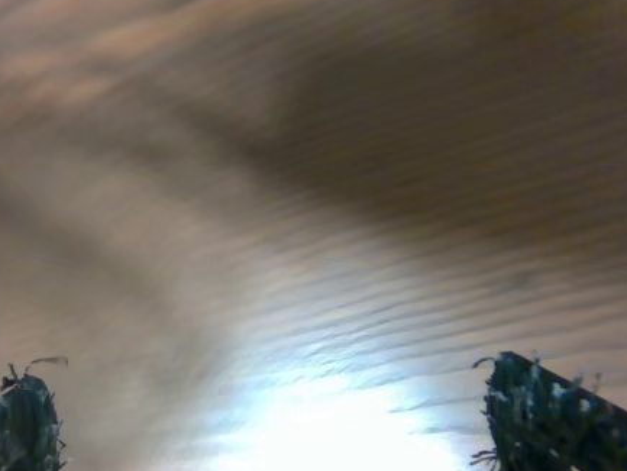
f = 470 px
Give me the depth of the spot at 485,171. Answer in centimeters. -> It's roughly 17.4 cm from the lens.
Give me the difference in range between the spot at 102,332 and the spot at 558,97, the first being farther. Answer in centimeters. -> It's 2.5 cm deeper.
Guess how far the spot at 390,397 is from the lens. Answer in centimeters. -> Roughly 18.0 cm from the viewpoint.
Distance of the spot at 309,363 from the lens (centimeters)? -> Maybe 18.3 cm.
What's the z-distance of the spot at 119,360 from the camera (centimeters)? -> Looks like 19.4 cm.
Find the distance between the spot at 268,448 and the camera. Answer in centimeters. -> Roughly 18.6 cm.
